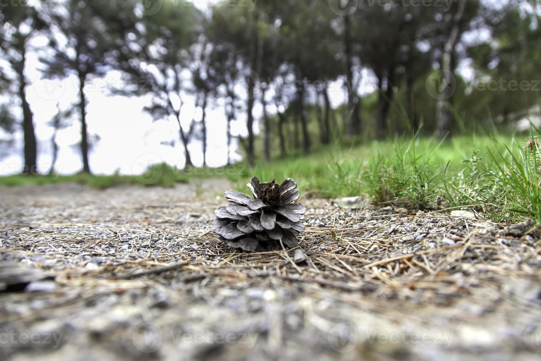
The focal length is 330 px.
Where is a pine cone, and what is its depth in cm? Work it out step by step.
Position in the image: (261, 216)
Edges: (214, 229), (303, 206)
Size in pixels = sqrt((303 - 214)**2 + (229 - 206)**2) = 92 px
True size ~ 7.0 cm
Depth = focal length * true size / size in pixels = 330 * 7.0 / 92 = 25.1 cm
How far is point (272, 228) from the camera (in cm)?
24.2
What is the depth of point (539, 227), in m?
0.210
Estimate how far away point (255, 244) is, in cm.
24.6
